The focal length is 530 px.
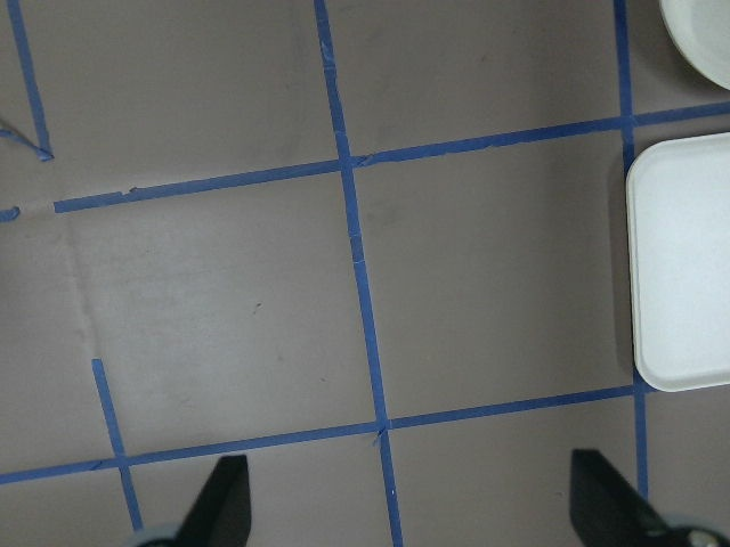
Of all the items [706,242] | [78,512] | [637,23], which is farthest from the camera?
[78,512]

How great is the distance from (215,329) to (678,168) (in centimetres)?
42.6

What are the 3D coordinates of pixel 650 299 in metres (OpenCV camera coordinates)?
(0.249, 0.026, 0.470)

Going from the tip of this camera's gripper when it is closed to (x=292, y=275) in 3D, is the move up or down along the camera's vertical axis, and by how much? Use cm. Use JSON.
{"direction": "up", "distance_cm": 5.5}

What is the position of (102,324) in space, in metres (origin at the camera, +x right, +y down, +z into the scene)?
(-0.240, 0.048, 0.467)

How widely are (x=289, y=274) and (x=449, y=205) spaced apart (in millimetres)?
152

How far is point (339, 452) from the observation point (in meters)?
0.495

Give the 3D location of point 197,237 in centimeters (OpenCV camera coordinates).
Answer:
(-15.0, -2.8, 45.5)

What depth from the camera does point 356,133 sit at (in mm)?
441

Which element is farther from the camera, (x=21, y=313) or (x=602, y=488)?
(x=21, y=313)

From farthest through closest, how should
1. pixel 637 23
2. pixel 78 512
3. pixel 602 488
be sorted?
1. pixel 78 512
2. pixel 637 23
3. pixel 602 488

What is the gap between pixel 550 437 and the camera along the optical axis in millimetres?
496

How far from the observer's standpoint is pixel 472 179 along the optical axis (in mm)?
450

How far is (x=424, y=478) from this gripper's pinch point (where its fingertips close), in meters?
0.371

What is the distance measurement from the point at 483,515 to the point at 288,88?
1.422 ft

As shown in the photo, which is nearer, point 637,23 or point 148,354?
point 637,23

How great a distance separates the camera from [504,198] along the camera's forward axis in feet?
1.486

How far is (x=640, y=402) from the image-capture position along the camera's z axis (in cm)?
49.0

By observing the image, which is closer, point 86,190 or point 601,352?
point 86,190

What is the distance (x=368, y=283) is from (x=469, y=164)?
0.133 meters

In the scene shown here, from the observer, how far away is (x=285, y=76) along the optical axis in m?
0.432

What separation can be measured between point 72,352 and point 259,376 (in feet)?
0.552

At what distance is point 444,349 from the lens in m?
0.478

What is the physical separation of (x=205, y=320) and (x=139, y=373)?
0.079 meters

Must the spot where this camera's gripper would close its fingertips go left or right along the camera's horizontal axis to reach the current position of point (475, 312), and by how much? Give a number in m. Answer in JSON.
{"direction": "right", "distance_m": 0.081}

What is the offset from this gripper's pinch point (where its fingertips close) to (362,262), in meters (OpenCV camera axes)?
(-0.019, -0.066, 0.302)

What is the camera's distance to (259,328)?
0.472 m
